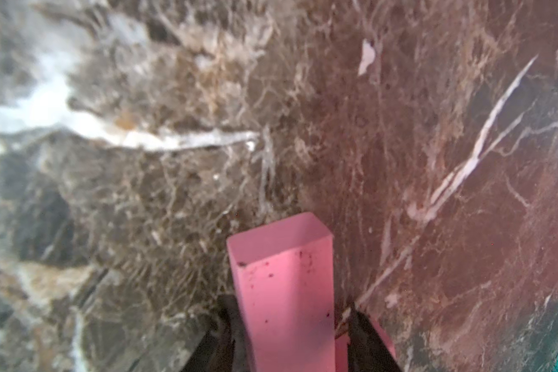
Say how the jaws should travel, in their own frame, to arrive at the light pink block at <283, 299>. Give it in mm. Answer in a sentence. To land the fingertips on the light pink block at <283, 299>, translate the gripper 2 millimetres to the left, 25 millimetres up and 11 millimetres back.
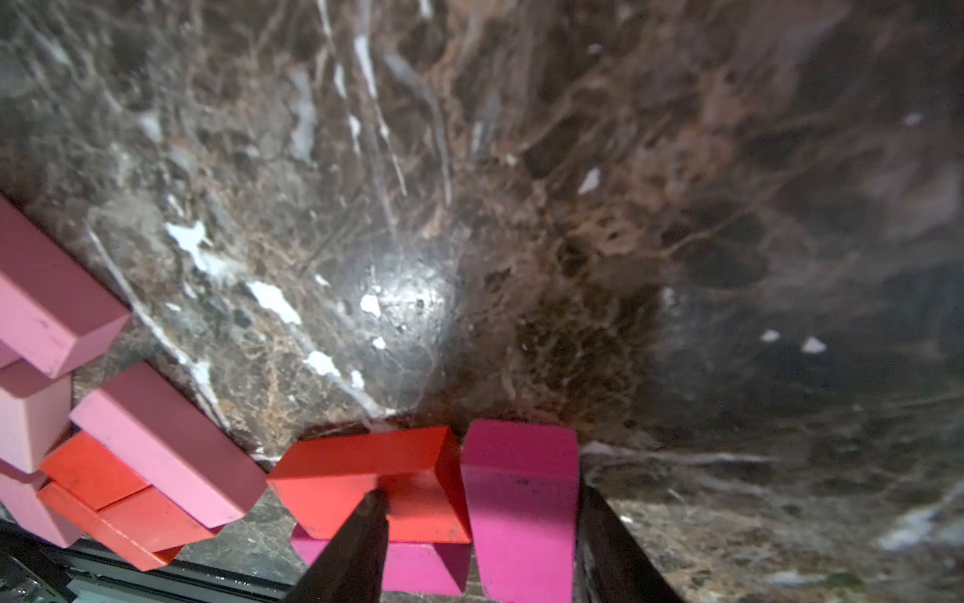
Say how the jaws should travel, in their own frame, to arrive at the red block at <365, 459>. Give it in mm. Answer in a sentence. To land the fingertips on the red block at <365, 459>, translate the gripper 33 millimetres to the left, 9 millimetres up and 6 millimetres forward.
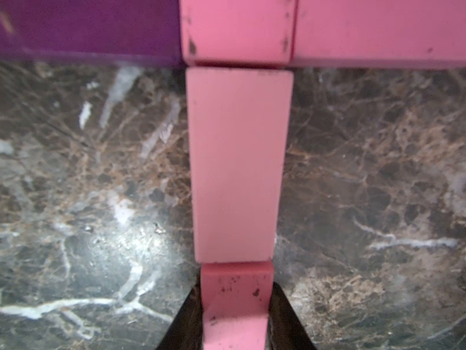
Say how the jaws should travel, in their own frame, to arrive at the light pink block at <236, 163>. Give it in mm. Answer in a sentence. To land the fingertips on the light pink block at <236, 163>, translate the gripper 0 millimetres to the right, 65 millimetres up and 6 millimetres back.
